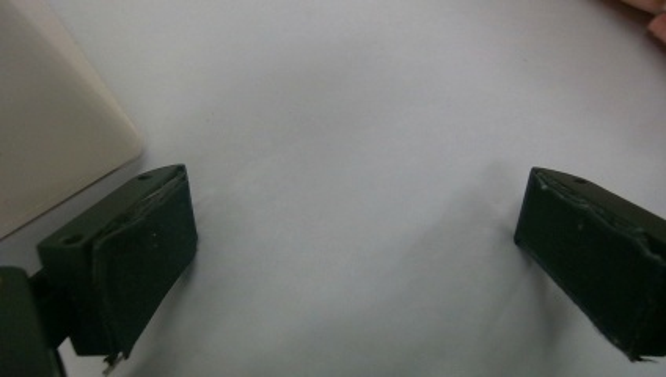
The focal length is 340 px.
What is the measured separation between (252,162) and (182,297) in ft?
0.143

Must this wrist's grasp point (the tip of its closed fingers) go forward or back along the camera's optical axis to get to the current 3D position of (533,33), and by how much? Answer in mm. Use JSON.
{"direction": "forward", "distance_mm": 23}

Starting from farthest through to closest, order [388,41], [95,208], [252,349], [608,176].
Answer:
[388,41], [608,176], [252,349], [95,208]

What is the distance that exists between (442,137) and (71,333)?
10.6 centimetres

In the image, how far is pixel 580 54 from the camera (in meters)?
0.131

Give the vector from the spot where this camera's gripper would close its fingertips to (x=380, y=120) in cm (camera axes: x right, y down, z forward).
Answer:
(0.6, -2.5, 0.3)

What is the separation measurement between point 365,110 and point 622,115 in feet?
0.303

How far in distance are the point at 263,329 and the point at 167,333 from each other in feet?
0.074

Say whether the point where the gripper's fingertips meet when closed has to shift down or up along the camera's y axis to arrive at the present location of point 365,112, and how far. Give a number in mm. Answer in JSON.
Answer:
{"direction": "up", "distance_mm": 28}

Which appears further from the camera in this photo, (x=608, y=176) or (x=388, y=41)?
(x=388, y=41)

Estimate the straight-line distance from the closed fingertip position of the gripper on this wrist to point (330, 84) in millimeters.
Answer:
41

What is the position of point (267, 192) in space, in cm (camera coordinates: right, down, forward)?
(-2.0, 0.1, 10.3)

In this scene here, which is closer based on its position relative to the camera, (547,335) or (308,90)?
(547,335)

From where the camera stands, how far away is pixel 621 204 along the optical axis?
66 mm

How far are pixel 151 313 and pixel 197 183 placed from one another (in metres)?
0.045

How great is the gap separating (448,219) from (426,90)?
0.048m

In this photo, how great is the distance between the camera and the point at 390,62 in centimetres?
12.5

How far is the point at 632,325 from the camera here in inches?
2.28

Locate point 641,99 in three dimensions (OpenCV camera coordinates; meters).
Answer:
(0.113, -0.033, 0.124)

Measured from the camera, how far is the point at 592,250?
6.5cm

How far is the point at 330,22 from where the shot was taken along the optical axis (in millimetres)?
132

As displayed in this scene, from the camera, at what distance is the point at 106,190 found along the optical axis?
9.5 centimetres

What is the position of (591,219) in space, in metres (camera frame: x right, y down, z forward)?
(0.050, 0.006, 0.065)

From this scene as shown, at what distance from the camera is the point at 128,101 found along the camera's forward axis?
11.4cm

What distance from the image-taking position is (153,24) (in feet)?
0.421

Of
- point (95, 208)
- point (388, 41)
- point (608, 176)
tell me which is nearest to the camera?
point (95, 208)

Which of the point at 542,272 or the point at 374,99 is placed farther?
the point at 374,99
